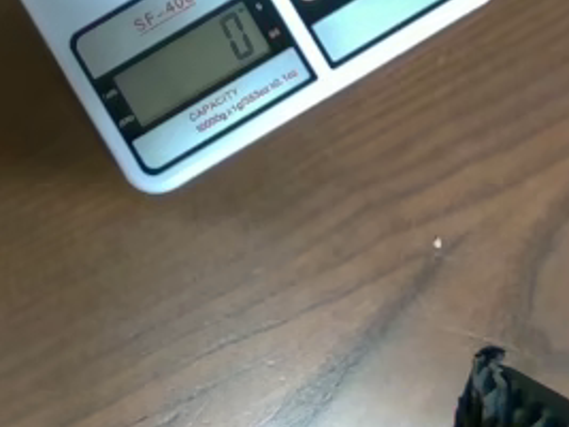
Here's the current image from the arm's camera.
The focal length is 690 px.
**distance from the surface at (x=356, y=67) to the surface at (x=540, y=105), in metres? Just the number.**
0.070

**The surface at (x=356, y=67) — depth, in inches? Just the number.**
9.6

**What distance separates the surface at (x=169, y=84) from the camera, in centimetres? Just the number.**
23.0

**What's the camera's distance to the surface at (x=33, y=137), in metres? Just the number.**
0.238

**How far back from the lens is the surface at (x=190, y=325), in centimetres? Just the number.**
24.5

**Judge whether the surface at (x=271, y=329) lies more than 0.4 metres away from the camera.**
No

